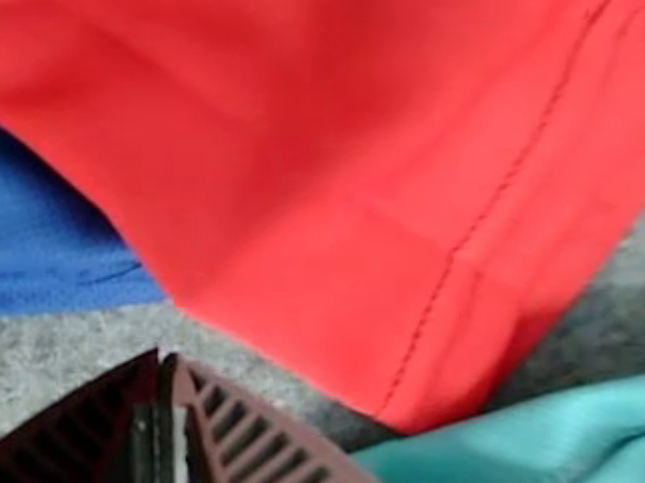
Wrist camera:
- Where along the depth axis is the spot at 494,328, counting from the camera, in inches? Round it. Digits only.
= 7
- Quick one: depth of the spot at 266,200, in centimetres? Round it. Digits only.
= 14
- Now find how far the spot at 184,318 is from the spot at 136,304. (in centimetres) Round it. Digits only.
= 1
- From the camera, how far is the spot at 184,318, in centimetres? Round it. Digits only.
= 16
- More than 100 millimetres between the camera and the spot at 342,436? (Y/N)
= Y
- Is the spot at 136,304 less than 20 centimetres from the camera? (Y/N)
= Y
